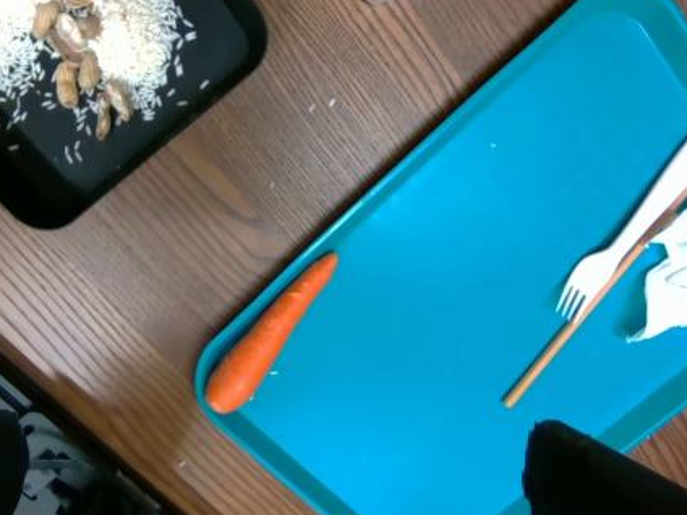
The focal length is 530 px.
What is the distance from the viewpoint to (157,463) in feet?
1.278

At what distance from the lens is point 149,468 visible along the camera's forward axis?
1.277ft

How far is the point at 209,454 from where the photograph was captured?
39.5cm

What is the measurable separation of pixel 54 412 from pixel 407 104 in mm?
324

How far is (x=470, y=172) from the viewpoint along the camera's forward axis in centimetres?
37.2

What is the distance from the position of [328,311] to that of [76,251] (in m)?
0.178

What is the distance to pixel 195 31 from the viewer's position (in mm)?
309

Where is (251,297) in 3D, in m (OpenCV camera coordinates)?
(-0.065, 0.028, 0.368)

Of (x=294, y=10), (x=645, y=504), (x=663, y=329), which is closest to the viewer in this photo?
(x=645, y=504)

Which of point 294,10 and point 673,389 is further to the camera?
point 673,389

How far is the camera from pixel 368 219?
36.7 cm

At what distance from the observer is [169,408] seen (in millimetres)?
379

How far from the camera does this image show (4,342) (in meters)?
0.342

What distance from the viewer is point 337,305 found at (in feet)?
1.246

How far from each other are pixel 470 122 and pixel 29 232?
30.3 cm

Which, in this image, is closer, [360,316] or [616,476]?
[616,476]

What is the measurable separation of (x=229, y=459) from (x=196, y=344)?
100mm

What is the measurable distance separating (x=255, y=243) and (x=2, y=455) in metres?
0.280

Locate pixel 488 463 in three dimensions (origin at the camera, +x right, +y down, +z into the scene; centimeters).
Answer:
(11.6, 16.7, 44.3)

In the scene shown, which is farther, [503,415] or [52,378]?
[503,415]

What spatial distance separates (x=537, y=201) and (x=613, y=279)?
8.5 cm

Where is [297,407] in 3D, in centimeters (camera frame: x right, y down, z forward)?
(-3.6, 11.3, 39.6)

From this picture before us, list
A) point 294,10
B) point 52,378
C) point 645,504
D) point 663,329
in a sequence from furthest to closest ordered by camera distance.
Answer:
point 663,329
point 52,378
point 294,10
point 645,504
